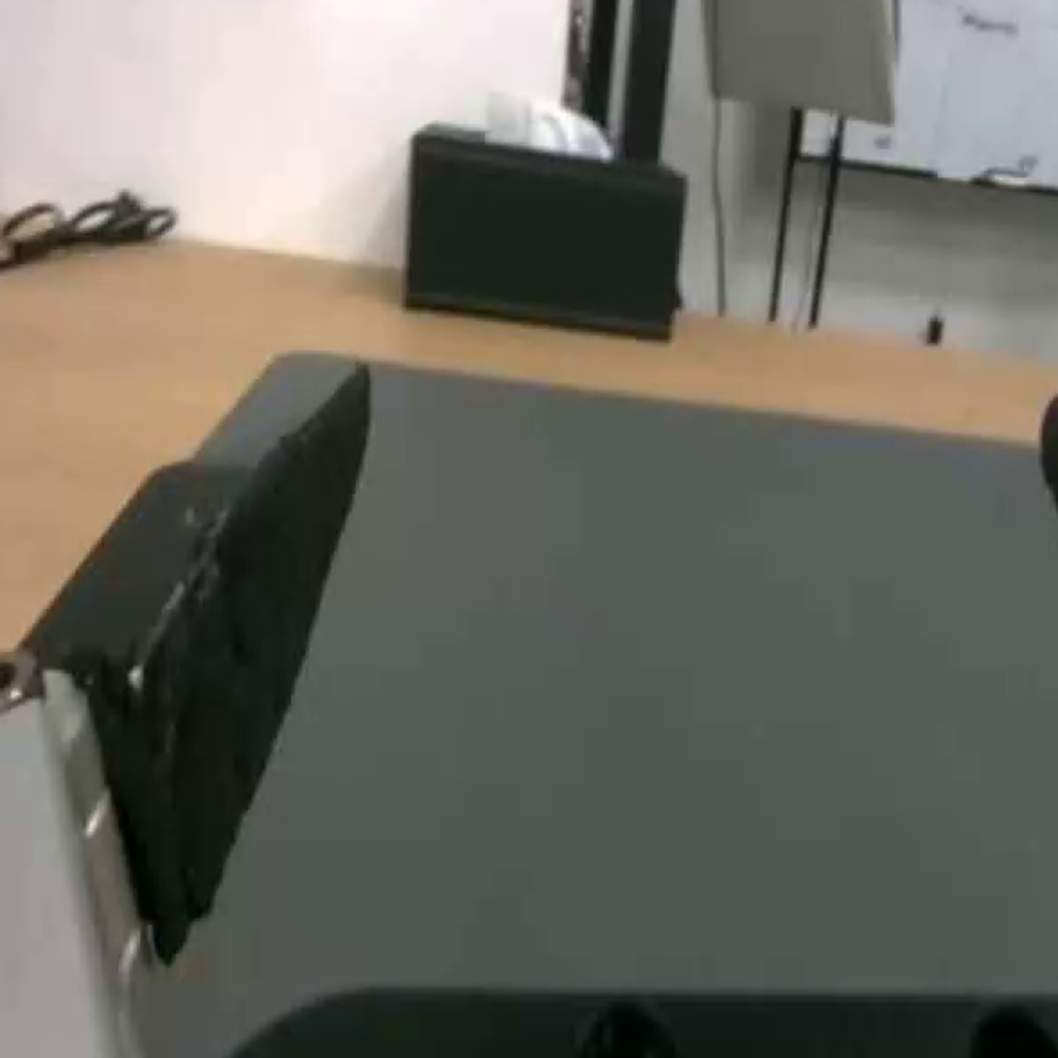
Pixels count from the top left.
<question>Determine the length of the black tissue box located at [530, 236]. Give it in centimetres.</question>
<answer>19.9</answer>
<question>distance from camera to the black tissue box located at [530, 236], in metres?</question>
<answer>0.647</answer>
